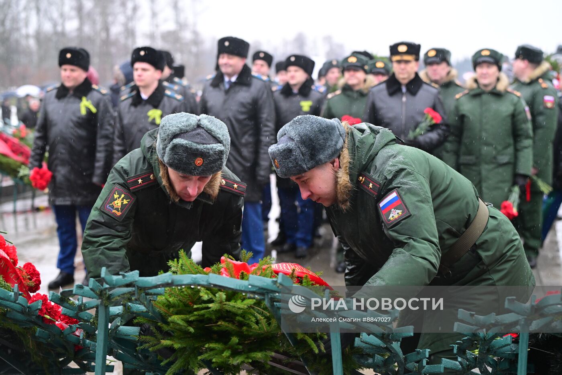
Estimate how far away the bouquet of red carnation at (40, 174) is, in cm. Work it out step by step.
Edges: (34, 167), (46, 188)
Physical size ≈ 24.5 cm
Size in the image = √((46 - 34)² + (188 - 167)²) = 24 px
Focal length ≈ 630 px
Distance from the camera = focal length · physical size / size in the image = 630 · 24.5 / 24 = 643.1 cm
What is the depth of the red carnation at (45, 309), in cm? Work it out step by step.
Edges: (31, 297), (59, 319)
Physical size ≈ 14.5 cm
Size in the image = √((59 - 31)² + (319 - 297)²) = 36 px
Distance from the camera = focal length · physical size / size in the image = 630 · 14.5 / 36 = 253.8 cm
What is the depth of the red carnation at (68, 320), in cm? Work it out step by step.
Edges: (59, 315), (78, 323)
Physical size ≈ 8.5 cm
Size in the image = √((78 - 59)² + (323 - 315)²) = 21 px
Distance from the camera = focal length · physical size / size in the image = 630 · 8.5 / 21 = 255.0 cm
